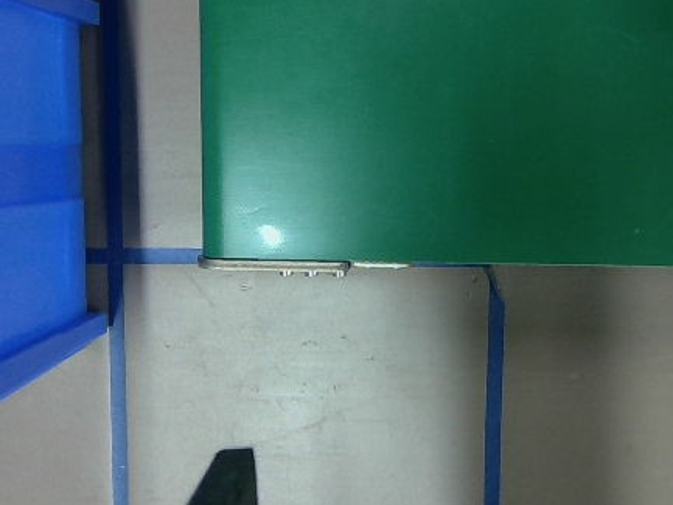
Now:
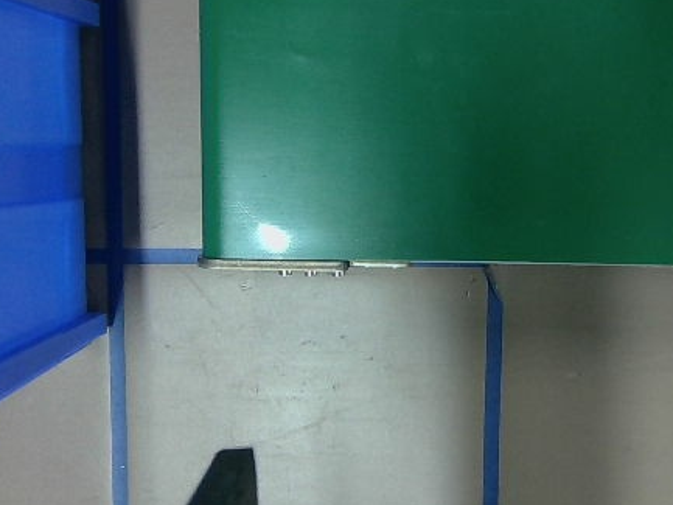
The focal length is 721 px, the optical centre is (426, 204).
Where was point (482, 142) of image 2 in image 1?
[484, 142]
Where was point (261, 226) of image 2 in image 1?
[262, 226]
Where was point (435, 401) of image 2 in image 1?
[436, 402]
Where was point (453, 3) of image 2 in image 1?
[454, 3]
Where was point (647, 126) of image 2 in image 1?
[650, 126]
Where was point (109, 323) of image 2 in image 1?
[109, 324]
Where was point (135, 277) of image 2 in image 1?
[136, 277]
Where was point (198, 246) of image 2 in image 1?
[198, 246]
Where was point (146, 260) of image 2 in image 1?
[147, 260]
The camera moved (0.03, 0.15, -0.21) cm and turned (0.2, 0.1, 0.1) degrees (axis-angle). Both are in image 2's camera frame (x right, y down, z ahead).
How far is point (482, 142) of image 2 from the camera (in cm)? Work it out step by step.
In image 1: (484, 142)
Lens distortion: small
Without the rotation = (484, 142) rotated by (-0.2, -0.1, -0.1) degrees = (483, 144)
Disparity in y = 144 − 142 = 2 px, too small to triangulate
Estimated depth ≈ 37.9 cm
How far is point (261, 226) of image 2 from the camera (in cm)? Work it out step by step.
In image 1: (262, 226)
Lens distortion: small
Without the rotation = (262, 226) rotated by (-0.2, -0.1, -0.1) degrees = (261, 229)
Disparity in y = 229 − 226 = 3 px, too small to triangulate
Estimated depth ≈ 38.1 cm
